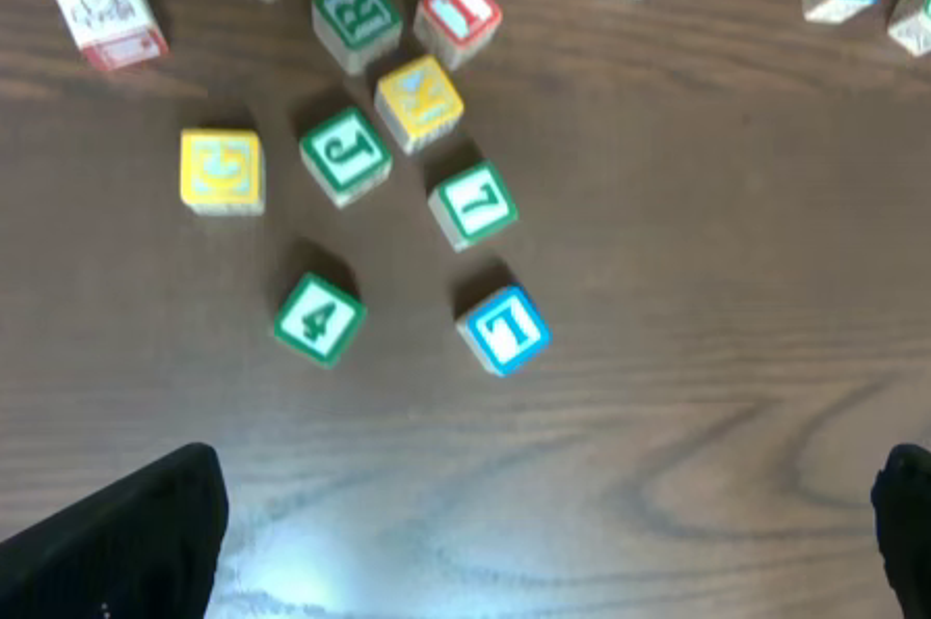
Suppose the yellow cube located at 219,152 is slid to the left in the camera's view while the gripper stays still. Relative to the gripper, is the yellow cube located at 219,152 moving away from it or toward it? away from it
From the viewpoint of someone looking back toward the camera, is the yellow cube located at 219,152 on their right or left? right
